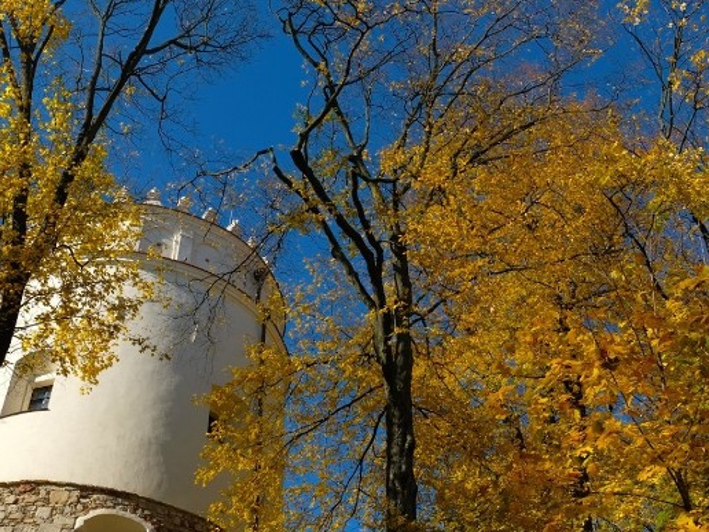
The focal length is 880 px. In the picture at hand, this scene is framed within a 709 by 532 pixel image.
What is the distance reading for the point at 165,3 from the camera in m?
14.3

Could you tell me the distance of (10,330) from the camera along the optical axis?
11.2 metres

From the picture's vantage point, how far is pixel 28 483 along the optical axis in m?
14.3

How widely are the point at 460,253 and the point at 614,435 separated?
601cm

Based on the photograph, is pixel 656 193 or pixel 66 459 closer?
pixel 656 193

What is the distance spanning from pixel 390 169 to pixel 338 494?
5354 millimetres

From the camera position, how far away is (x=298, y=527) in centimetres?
1264

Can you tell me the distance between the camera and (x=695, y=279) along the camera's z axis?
6818 mm

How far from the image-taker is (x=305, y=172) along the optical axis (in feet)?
42.6

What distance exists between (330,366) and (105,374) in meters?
4.60

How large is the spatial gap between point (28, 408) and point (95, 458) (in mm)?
2020

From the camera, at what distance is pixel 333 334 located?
14.3 metres

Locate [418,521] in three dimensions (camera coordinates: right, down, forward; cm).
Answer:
(78, 313, 1071)

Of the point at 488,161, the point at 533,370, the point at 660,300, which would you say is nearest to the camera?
the point at 533,370

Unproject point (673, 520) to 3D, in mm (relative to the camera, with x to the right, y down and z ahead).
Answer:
(2603, 2081, 7318)

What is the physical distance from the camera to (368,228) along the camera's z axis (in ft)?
43.4

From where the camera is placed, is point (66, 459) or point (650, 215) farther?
point (66, 459)

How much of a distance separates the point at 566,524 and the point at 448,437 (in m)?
4.21

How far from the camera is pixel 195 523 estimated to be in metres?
14.8

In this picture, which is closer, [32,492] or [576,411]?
[576,411]

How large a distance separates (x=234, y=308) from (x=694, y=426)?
40.3 feet

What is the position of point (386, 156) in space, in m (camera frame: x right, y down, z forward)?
(0.53, -1.82, 14.69)

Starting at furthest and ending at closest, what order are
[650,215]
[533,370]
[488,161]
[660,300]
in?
[488,161], [650,215], [660,300], [533,370]
